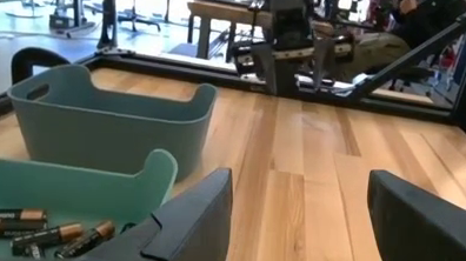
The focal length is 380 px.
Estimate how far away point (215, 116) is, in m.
0.61
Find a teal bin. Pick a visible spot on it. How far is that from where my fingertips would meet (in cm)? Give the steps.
Where the fingertips would meet: at (304, 189), depth ≈ 11.0 cm
Teal bin: at (94, 128), depth ≈ 37.4 cm
Forward = object depth − fingertip depth = 37.4 − 11.0 = 26.4 cm
Right of the fingertips ≈ -18.1 cm
Down from the fingertips ≈ -1.4 cm
Distance = √(forward² + right² + down²) = √(26.4² + (-18.1)² + (-1.4)²) = 32.0 cm
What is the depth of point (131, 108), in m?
0.51
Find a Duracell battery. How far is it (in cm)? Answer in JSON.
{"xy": [52, 236], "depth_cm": 29.7}
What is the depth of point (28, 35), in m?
3.45
